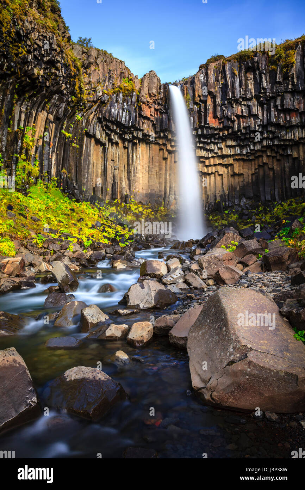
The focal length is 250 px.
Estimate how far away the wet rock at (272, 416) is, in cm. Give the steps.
Edge pixels: (264, 415), (278, 418)
True size: about 19.2 cm
Apparent size = sqrt((278 - 264)^2 + (418 - 415)^2) = 14 px
Depth = focal length * true size / apparent size = 250 * 19.2 / 14 = 342.9 cm
